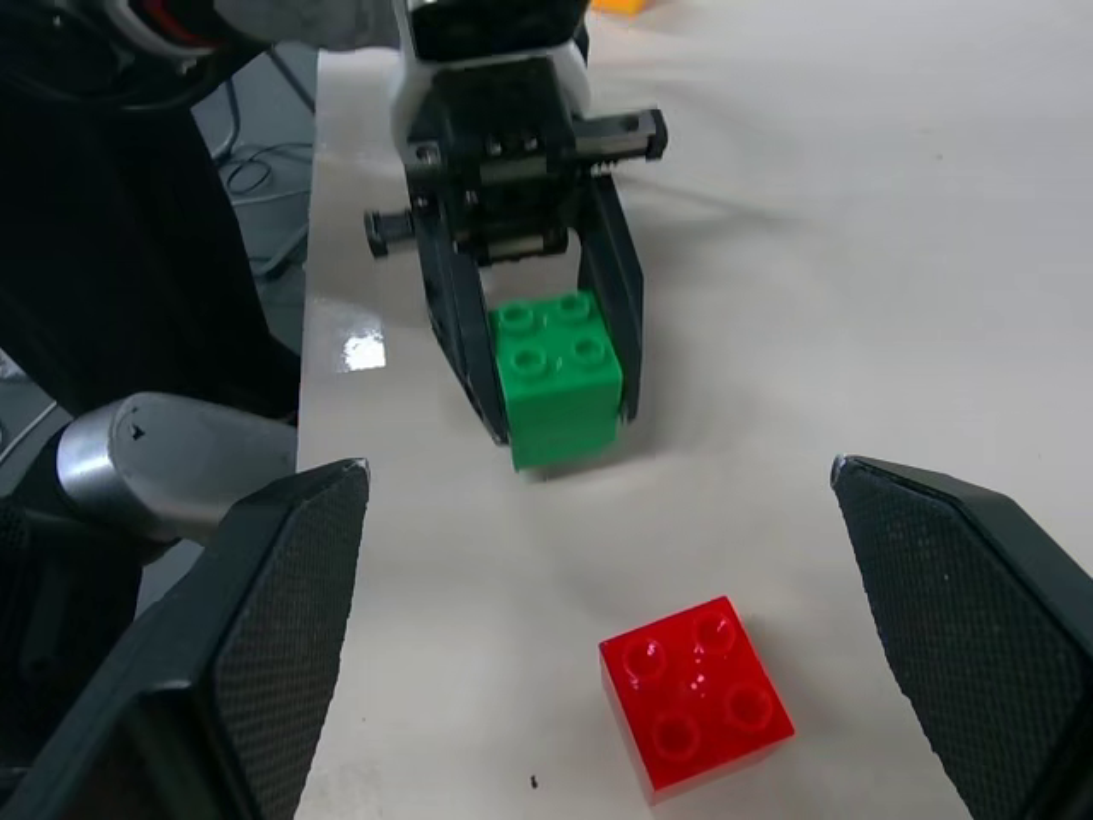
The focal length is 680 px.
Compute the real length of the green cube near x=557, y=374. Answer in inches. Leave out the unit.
1.8
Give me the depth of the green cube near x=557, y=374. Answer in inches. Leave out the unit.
6.7
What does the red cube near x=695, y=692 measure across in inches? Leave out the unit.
1.2
